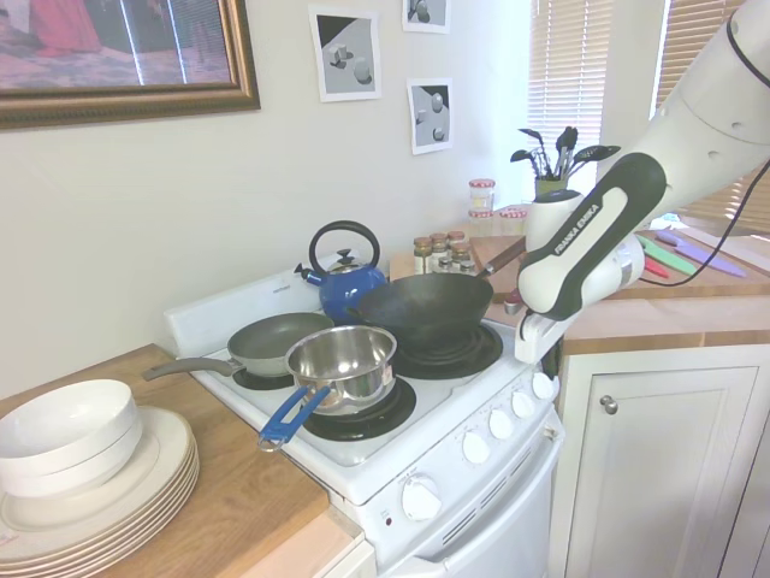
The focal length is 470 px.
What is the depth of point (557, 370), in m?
0.850
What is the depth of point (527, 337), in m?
0.733
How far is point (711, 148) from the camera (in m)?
0.432
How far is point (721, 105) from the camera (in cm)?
40.9
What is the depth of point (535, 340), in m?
0.730
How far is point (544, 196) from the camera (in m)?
0.695
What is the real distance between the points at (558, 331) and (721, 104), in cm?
44.5
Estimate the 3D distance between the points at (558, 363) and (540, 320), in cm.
15.8
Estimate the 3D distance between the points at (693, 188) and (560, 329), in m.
0.370
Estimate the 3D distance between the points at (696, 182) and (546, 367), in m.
0.467
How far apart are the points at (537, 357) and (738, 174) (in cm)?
38.1
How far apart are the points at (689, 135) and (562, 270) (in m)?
0.192
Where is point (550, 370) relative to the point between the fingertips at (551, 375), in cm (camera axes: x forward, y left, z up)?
-1.8, 0.8, 1.2
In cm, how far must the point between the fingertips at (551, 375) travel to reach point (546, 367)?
2.6
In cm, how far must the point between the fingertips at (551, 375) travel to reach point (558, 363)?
3.4
